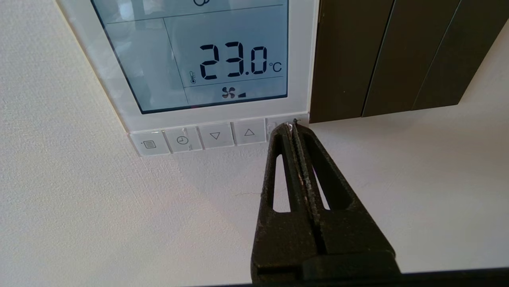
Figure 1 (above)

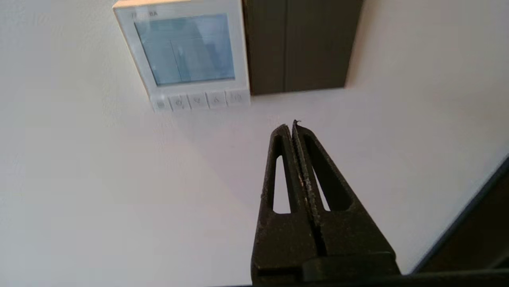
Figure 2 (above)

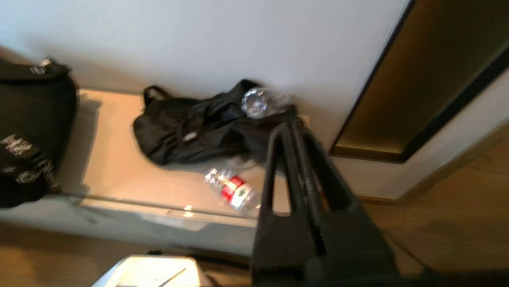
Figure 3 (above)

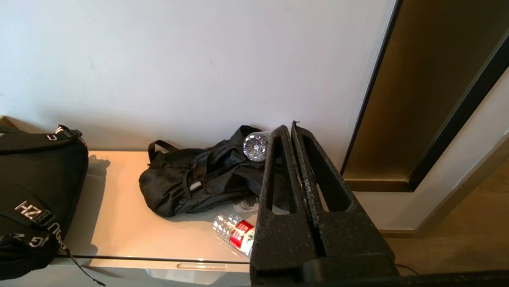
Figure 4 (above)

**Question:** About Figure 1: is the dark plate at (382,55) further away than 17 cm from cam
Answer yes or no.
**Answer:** No.

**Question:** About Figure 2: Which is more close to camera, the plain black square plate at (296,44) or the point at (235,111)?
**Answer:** plain black square plate at (296,44)

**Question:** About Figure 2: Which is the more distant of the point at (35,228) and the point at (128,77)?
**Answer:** point at (35,228)

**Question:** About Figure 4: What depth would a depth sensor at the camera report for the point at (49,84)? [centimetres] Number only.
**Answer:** 65

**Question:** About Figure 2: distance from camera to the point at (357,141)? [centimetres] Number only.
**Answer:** 26

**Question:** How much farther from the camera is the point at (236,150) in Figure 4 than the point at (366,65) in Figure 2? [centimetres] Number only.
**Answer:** 43

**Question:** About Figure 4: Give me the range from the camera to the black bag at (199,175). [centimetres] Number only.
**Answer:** 66

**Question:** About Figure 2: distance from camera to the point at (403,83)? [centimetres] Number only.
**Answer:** 22

